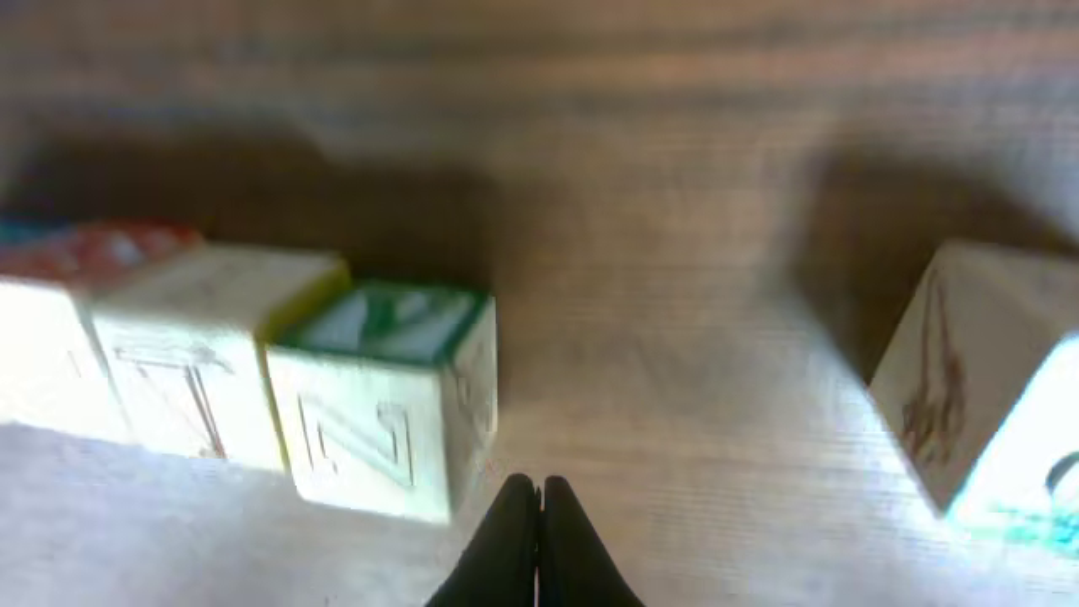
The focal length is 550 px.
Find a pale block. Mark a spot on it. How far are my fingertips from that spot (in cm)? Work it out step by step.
Where the fingertips would meet: at (533, 502), depth ≈ 9.5 cm
Pale block: at (975, 380), depth ≈ 7.1 cm
Ahead = object depth - fingertip depth = 7.1 - 9.5 = -2.4 cm
Right of the fingertips ≈ 5.8 cm
Down from the fingertips ≈ -2.5 cm
Total distance = sqrt(ahead^2 + right^2 + down^2) = sqrt((-2.4)^2 + 5.8^2 + (-2.5)^2) = 6.8 cm
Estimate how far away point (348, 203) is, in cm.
10.5
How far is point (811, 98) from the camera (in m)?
0.08
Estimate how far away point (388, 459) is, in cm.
8.9
